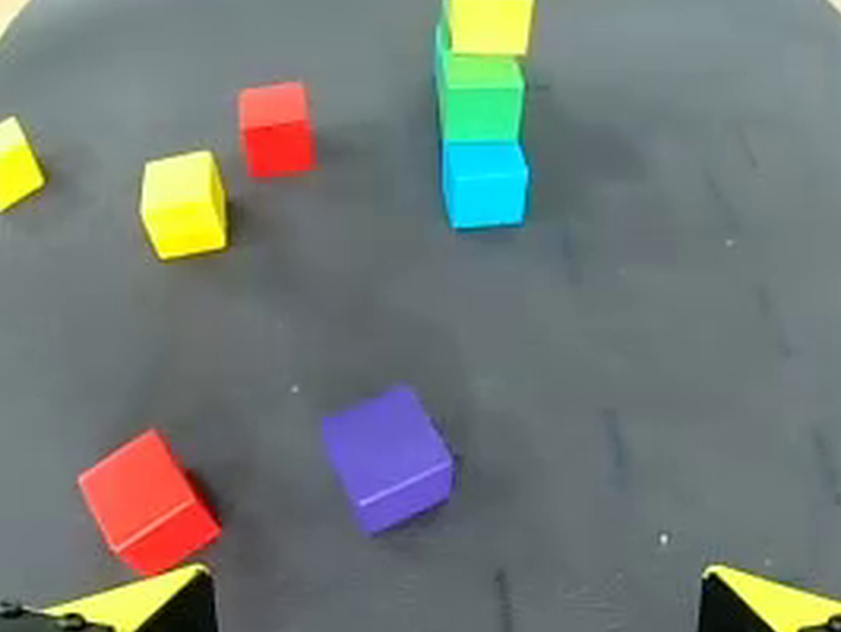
<question>Starting at the red cube at (150,510) in the picture, which horizontal direction leads away from the end yellow cube at (7,169), right or left?</question>
<answer>right</answer>
<question>Scanning the image from left to right, is the red cube at (150,510) passed before the end yellow cube at (7,169)?</question>
<answer>no</answer>
<question>If the end yellow cube at (7,169) and the red cube at (150,510) swapped places, would the end yellow cube at (7,169) end up closer to the camera than it is now?</question>
<answer>yes</answer>
